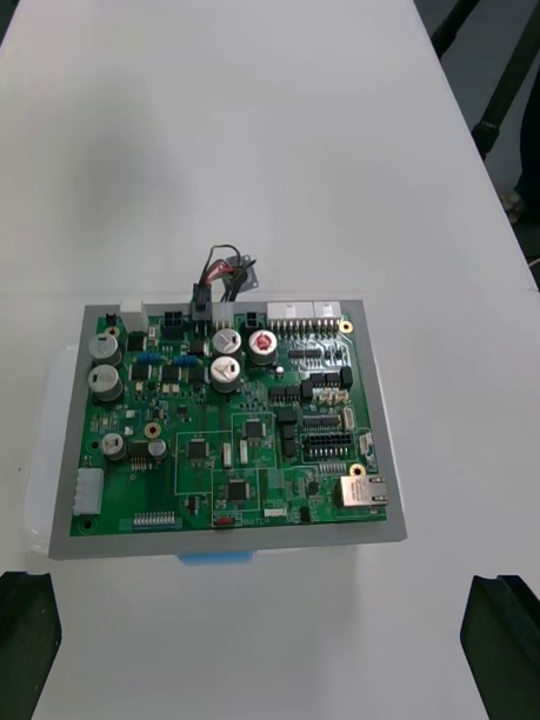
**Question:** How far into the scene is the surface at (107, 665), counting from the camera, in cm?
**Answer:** 33 cm.

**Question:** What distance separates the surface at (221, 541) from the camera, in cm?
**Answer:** 25 cm.

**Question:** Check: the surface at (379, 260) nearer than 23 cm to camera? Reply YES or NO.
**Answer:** NO.

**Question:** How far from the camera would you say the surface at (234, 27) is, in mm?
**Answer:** 793 mm.

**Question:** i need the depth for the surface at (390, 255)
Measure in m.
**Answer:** 0.54 m.

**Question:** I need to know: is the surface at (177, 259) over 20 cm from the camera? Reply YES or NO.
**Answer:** YES.

